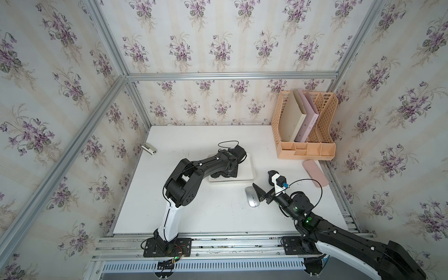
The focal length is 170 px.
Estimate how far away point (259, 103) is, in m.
1.152
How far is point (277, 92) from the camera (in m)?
1.088
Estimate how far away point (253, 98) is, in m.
1.120
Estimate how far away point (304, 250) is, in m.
0.716
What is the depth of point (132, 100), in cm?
105.0
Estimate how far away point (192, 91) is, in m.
1.073
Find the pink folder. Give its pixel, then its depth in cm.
(311, 117), 88.2 cm
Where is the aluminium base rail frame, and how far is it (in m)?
(256, 256), 0.726 m
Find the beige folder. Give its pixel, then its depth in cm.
(292, 117), 101.8 cm
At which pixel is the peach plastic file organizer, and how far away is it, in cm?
(320, 144), 101.5 cm
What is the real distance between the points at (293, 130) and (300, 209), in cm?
48.3
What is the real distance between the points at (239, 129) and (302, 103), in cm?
48.1
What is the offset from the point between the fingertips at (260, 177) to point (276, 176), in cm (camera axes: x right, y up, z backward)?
3.8, 2.9, 10.3
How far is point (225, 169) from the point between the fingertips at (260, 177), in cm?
18.1
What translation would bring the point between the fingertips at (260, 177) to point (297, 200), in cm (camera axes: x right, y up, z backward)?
9.5, -4.5, 16.1
